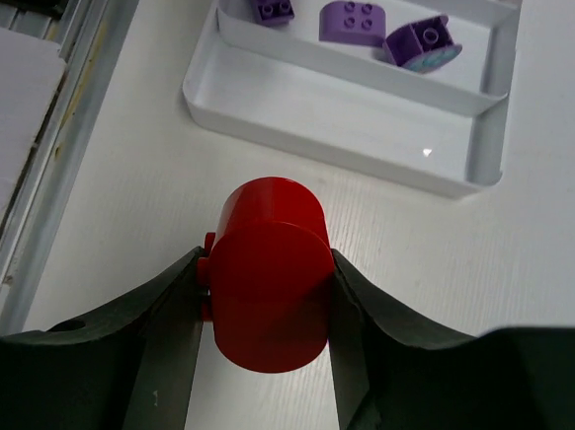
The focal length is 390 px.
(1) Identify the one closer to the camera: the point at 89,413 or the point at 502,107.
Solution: point at 89,413
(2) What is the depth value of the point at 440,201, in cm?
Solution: 35.3
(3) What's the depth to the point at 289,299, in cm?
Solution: 12.0
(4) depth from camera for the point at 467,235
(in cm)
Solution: 35.1
